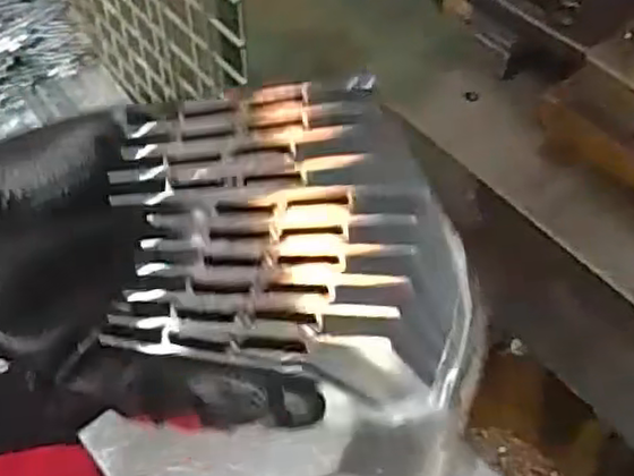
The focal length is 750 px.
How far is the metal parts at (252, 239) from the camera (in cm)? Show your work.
Endpoints: (101, 335), (448, 335)
True span ≈ 10.0 cm
Apparent span = 448 − 101 = 347 px
Depth = focal length × true span / apparent span = 750 × 10.0 / 347 = 21.6 cm
